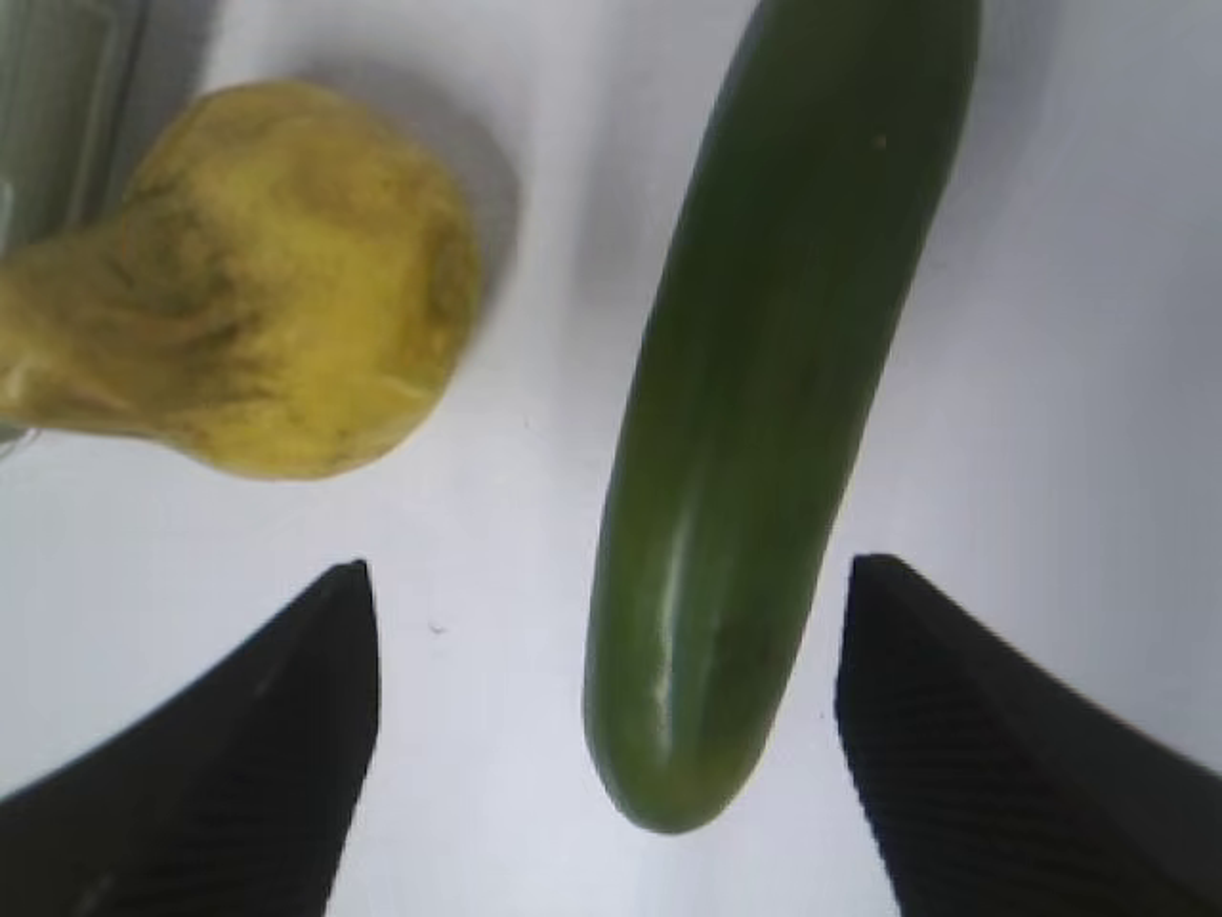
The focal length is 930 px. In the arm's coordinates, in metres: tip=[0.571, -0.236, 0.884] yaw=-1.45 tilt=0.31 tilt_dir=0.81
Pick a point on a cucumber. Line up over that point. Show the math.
Cucumber: at (829, 144)
Where the gripper would land: (653, 517)
Gap right in the image ≈ 0.028 m
Gap up in the image ≈ 0.064 m
Image right, in the arm's axes = (cos(yaw), sin(yaw)) = (cos(-1.45), sin(-1.45)) = (0.121, -0.993)
Image up, in the arm's axes = (-sin(yaw), cos(yaw)) = (0.993, 0.121)
Move = gap right * image right + gap up * image up = 0.028 * (0.121, -0.993) + 0.064 * (0.993, 0.121) = (0.067, -0.020) m
Goal = tip + move = (0.571, -0.236) + (0.067, -0.020) = (0.638, -0.256) m
Distance to move = sqrt(0.067^2 + (-0.020)^2) = 0.070 m
Lined up to begin with (within 0.02 m)? 0.070 >= 0.02, so no
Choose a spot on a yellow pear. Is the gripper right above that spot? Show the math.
Yellow pear: at (264, 316)
Where the gripper would land: (653, 517)
Gap right in the image ≈ -0.059 m
Gap up in the image ≈ 0.036 m
Image right, in the arm's axes = (cos(yaw), sin(yaw)) = (cos(-1.45), sin(-1.45)) = (0.121, -0.993)
Image up, in the arm's axes = (-sin(yaw), cos(yaw)) = (0.993, 0.121)
Move = gap right * image right + gap up * image up = -0.059 * (0.121, -0.993) + 0.036 * (0.993, 0.121) = (0.029, 0.063) m
Goal = tip + move = (0.571, -0.236) + (0.029, 0.063) = (0.600, -0.173) m
Distance to move = sqrt(0.029^2 + 0.063^2) = 0.069 m
Lined up (within 0.02 m)? 0.069 >= 0.02, so no
